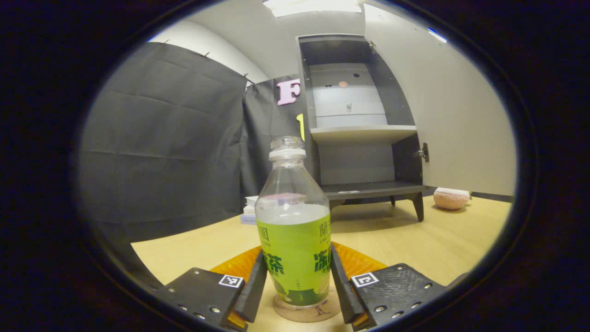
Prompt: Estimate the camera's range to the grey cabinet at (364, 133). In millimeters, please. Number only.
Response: 419

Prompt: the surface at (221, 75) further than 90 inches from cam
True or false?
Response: false

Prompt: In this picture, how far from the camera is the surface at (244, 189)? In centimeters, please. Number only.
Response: 108.7

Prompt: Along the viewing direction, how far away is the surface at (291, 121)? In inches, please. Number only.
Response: 44.1

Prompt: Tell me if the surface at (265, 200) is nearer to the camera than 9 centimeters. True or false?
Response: false

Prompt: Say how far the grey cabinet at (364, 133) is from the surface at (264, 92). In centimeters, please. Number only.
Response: 120.5

